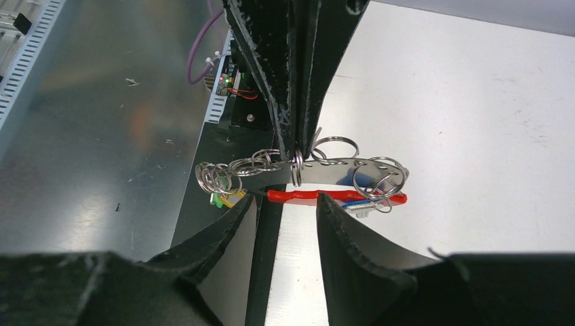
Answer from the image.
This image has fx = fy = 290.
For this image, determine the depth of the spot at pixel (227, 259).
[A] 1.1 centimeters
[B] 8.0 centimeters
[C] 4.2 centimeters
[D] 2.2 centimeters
B
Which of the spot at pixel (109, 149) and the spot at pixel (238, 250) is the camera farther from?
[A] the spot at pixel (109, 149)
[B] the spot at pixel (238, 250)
A
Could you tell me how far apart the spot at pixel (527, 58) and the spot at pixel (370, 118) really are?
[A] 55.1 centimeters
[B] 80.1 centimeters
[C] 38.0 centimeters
C
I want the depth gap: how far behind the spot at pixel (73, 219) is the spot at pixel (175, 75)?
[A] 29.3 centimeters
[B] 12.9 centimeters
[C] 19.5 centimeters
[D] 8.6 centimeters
D
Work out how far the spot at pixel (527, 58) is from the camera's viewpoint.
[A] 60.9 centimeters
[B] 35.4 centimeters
A
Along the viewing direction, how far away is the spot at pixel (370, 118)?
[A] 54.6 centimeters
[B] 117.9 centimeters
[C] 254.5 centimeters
A
